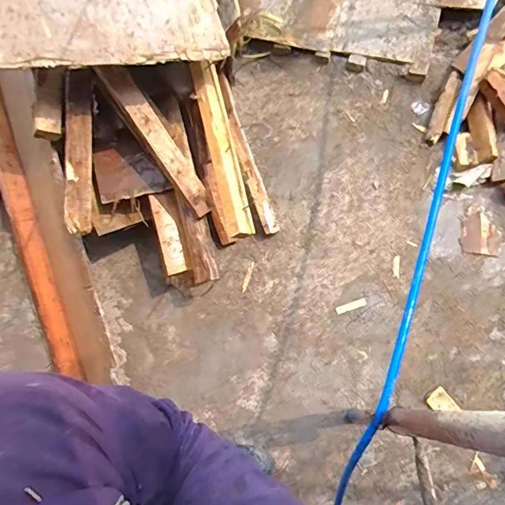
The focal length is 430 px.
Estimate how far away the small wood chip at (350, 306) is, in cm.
143.3
